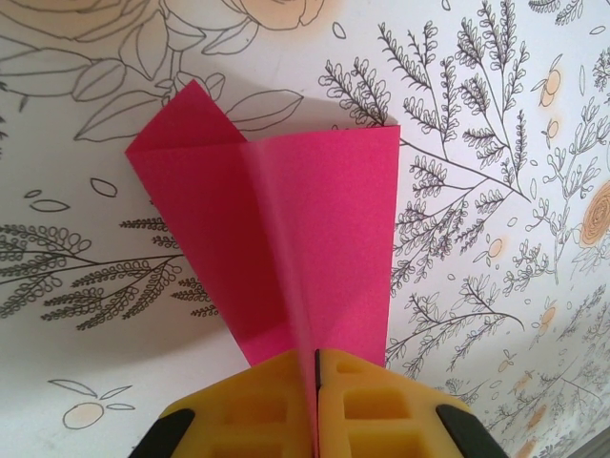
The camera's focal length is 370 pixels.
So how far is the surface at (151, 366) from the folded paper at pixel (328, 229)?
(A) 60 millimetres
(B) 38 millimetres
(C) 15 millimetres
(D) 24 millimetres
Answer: (A) 60 millimetres
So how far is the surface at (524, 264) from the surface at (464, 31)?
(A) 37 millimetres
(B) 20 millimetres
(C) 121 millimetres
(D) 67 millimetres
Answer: (C) 121 millimetres
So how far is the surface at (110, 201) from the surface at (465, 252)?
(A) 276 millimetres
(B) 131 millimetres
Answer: (B) 131 millimetres
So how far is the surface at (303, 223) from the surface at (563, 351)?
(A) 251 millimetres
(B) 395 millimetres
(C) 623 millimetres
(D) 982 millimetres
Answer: (A) 251 millimetres
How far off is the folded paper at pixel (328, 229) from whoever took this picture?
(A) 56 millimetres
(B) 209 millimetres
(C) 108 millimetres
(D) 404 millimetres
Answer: (C) 108 millimetres
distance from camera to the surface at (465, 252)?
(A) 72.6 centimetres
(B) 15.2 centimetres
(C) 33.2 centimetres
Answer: (B) 15.2 centimetres
